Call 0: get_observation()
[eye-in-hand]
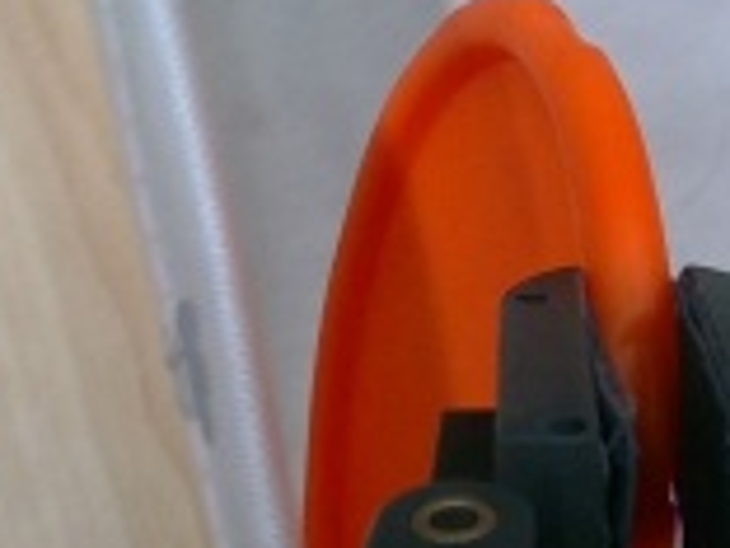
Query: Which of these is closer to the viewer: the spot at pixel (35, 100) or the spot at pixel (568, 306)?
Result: spot at pixel (568, 306)
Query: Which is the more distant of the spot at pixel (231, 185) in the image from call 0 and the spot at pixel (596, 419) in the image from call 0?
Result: spot at pixel (231, 185) in the image from call 0
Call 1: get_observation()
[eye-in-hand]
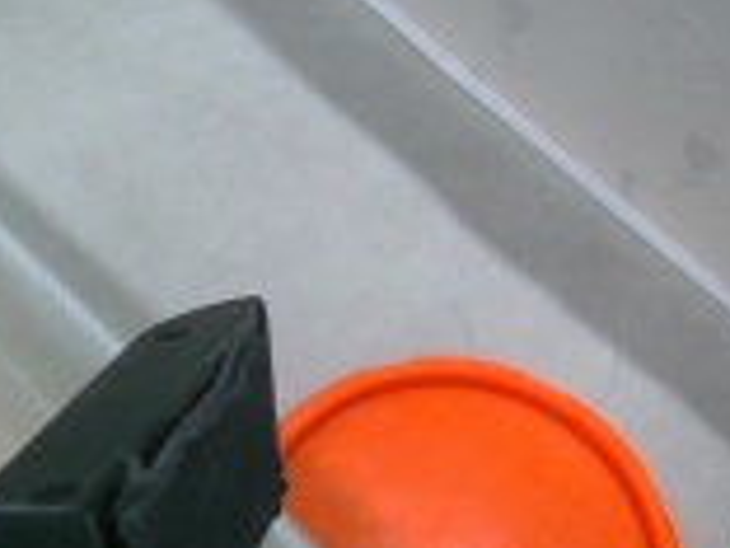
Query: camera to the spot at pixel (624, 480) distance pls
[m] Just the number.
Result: 0.339
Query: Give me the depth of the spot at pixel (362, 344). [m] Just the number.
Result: 0.386
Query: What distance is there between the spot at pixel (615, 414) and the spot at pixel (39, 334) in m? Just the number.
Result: 0.265
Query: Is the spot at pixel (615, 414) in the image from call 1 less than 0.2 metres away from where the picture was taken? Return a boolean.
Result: false
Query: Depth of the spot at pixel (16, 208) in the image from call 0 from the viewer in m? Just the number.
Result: 0.309
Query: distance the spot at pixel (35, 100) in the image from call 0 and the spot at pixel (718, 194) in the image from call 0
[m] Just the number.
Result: 0.210
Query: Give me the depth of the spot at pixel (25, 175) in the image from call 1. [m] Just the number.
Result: 0.408
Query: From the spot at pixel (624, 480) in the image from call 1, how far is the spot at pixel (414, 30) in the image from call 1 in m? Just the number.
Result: 0.241
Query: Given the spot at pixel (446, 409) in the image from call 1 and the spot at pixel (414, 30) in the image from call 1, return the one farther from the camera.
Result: spot at pixel (414, 30) in the image from call 1
